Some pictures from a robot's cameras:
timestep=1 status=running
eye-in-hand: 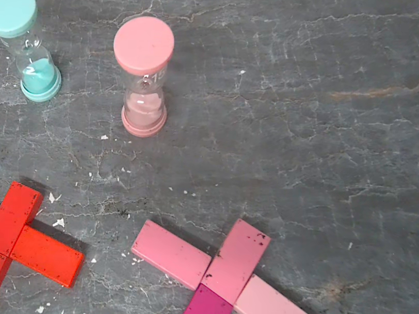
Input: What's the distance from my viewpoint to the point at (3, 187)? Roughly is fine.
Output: 12 in.
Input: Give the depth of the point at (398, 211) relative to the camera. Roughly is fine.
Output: 14 in.
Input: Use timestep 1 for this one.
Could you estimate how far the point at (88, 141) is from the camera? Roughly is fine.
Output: 13 in.
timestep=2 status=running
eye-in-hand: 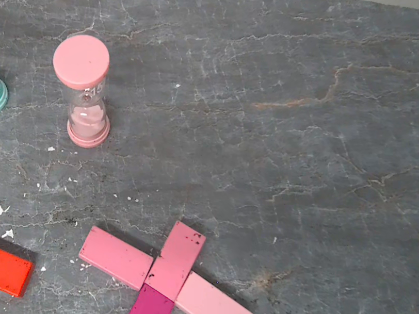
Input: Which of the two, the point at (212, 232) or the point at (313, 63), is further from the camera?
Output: The point at (313, 63).
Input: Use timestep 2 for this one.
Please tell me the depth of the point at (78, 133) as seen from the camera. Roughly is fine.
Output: 13 in.
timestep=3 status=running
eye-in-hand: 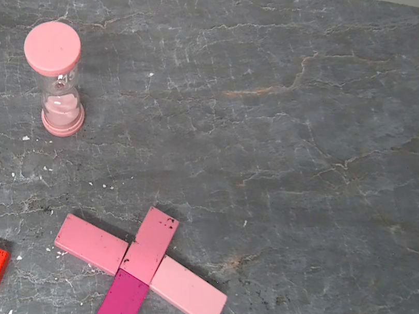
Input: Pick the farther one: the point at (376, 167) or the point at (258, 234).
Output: The point at (376, 167).
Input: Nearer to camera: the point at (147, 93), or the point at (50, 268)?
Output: The point at (50, 268).
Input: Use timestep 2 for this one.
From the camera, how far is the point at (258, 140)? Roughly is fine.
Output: 15 in.
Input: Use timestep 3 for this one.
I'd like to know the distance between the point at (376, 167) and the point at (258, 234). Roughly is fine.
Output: 6 in.
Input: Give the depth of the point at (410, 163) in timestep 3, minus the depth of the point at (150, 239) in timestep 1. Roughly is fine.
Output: 5 in.
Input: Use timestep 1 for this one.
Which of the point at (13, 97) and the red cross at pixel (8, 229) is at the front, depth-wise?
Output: The red cross at pixel (8, 229).
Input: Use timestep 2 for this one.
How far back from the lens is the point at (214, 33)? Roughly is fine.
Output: 17 in.
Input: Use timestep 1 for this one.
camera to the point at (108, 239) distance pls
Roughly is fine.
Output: 11 in.
